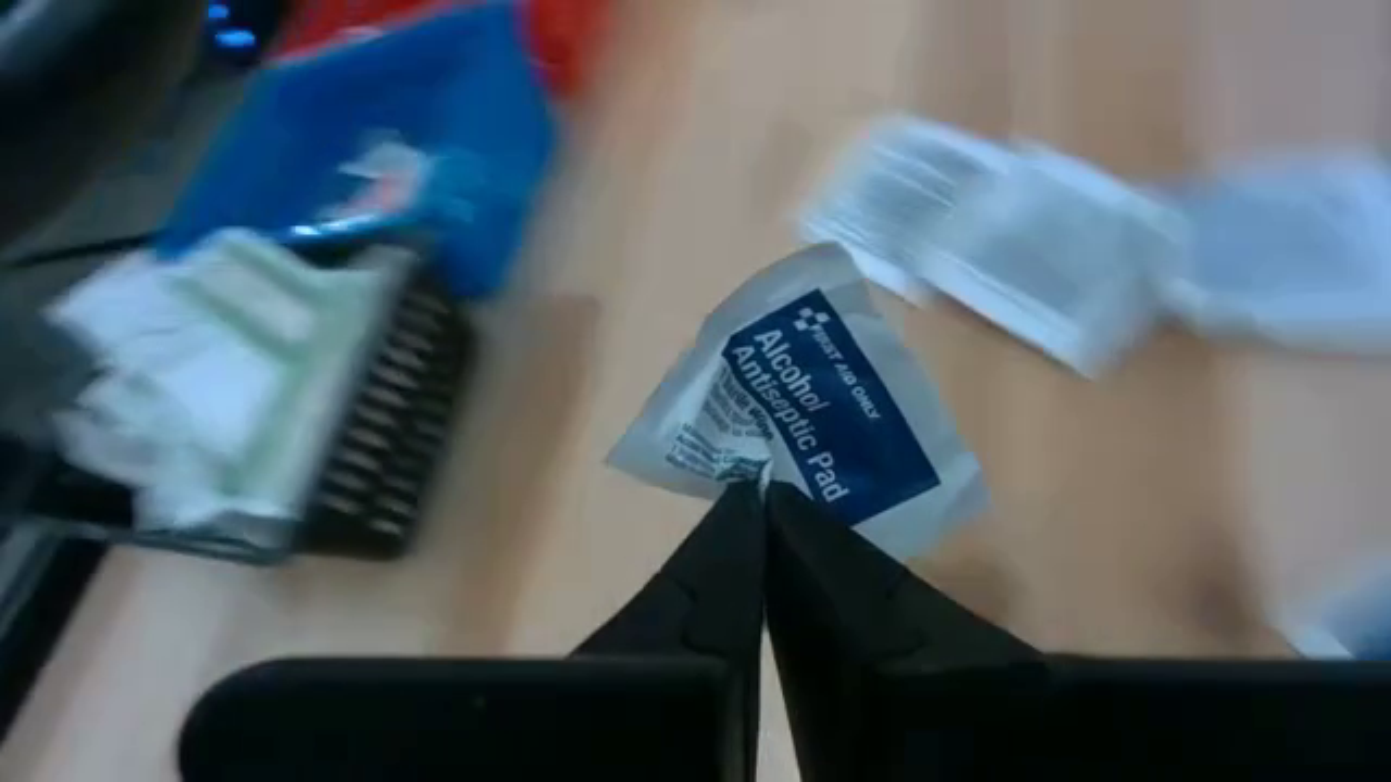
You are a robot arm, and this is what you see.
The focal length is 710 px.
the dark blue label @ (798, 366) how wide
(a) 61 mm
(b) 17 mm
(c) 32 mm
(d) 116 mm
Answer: b
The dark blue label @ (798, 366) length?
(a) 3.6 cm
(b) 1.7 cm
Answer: a
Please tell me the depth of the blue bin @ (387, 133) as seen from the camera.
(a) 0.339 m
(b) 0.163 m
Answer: a
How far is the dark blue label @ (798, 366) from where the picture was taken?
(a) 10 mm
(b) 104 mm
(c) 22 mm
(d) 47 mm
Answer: b
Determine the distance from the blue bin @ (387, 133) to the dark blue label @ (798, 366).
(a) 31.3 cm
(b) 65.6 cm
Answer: a
